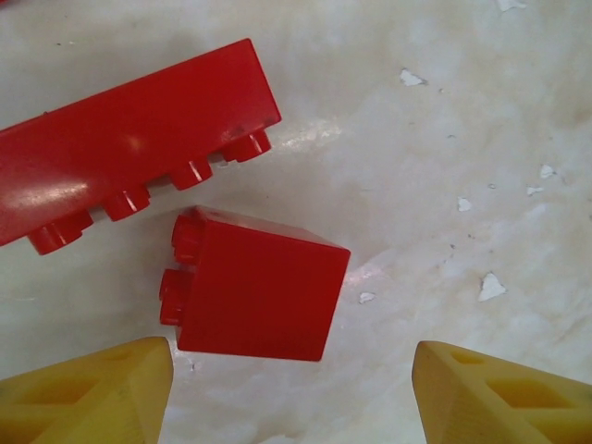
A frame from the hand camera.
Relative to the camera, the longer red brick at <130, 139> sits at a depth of 7.4cm.
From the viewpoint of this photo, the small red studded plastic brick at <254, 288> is 8.8cm away.
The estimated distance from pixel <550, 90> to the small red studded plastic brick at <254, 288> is 15.4cm.
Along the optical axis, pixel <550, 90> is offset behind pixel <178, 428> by 3.3cm.
